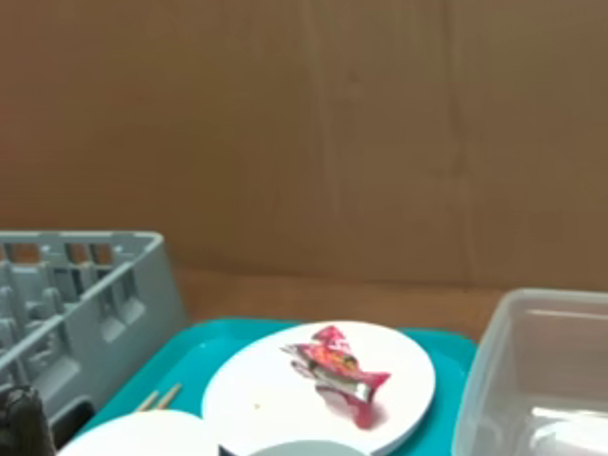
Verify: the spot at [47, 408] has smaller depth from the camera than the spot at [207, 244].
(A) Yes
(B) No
A
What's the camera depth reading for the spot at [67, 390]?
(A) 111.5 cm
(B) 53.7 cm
B
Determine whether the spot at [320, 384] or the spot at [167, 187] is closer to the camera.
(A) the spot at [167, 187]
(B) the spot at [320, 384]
B
